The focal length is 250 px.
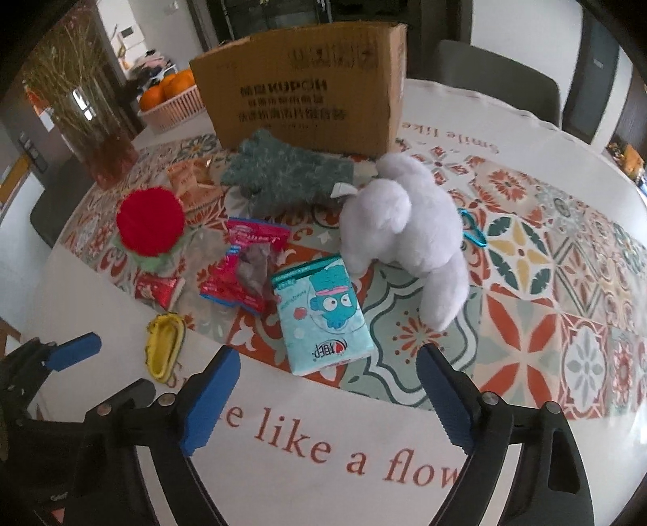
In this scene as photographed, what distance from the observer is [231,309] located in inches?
7.51

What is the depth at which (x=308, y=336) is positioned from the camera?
14.6 cm

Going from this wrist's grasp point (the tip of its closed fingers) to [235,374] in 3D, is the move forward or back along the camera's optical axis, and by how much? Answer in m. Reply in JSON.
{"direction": "back", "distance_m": 0.023}

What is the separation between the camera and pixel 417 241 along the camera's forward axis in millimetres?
145

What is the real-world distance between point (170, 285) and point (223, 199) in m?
0.115

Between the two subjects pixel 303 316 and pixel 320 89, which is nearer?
pixel 303 316

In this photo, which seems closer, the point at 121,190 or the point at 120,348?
the point at 120,348

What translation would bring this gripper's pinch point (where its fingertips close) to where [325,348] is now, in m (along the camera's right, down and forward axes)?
(-0.002, 0.004, 0.012)

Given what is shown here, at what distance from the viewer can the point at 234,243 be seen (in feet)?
0.591

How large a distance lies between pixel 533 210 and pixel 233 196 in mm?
342

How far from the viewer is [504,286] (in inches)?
6.71

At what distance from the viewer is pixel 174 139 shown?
0.380m

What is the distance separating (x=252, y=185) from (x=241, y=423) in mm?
198

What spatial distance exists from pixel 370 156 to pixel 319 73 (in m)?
0.109

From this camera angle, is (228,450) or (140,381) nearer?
(140,381)

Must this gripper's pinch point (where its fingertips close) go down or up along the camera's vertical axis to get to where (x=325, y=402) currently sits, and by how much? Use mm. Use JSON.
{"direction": "down", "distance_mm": 46}

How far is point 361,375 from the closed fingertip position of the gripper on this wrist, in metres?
0.045

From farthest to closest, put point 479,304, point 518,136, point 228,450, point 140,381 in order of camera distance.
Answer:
point 518,136 > point 479,304 > point 228,450 > point 140,381

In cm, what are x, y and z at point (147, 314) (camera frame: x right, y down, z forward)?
(-17.8, 3.6, 19.9)

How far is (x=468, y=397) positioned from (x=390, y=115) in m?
0.232

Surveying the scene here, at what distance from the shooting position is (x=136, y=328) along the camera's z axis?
7.60 inches

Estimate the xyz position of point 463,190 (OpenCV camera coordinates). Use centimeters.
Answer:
(14.2, -9.2, 22.2)

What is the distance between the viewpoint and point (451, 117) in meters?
0.297

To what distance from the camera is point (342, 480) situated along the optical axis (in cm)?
12.5

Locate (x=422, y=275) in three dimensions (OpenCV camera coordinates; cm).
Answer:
(6.3, -0.2, 15.8)

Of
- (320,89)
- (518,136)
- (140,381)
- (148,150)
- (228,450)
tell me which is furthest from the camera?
(148,150)

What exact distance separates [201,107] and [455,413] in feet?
2.135
